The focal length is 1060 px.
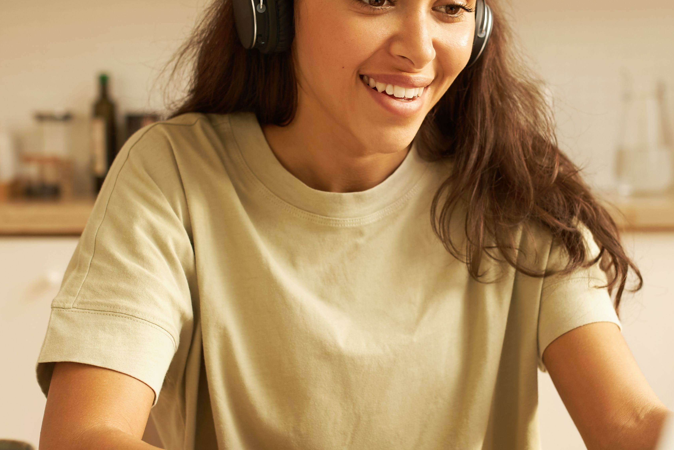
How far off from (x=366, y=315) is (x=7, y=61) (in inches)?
79.1

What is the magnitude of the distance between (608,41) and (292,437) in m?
1.95

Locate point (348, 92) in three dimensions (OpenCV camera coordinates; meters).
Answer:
(0.01, -0.14, 1.17)

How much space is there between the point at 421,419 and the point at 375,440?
2.3 inches

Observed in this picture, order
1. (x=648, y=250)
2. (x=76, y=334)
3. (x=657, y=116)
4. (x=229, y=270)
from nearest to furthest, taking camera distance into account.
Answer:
(x=76, y=334) → (x=229, y=270) → (x=648, y=250) → (x=657, y=116)

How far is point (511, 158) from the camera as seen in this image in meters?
1.25

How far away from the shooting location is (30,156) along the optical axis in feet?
9.27

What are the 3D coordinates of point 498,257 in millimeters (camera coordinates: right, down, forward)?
(184, 37, 1201)

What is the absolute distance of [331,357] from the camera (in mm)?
1168

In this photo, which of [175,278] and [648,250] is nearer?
[175,278]

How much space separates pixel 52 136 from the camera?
2.86 meters

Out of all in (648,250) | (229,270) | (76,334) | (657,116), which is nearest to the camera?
(76,334)

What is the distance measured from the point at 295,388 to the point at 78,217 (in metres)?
1.23

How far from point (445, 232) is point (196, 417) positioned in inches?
14.0

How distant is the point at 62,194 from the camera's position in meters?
2.78

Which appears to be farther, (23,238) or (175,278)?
(23,238)

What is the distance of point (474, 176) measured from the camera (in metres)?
1.24

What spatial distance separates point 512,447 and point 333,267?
1.02 ft

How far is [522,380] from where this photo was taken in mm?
1228

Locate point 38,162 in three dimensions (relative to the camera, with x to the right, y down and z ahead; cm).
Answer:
(-75, -16, 275)

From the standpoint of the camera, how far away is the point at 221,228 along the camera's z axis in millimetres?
1211

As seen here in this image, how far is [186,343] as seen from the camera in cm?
120

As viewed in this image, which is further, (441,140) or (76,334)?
(441,140)
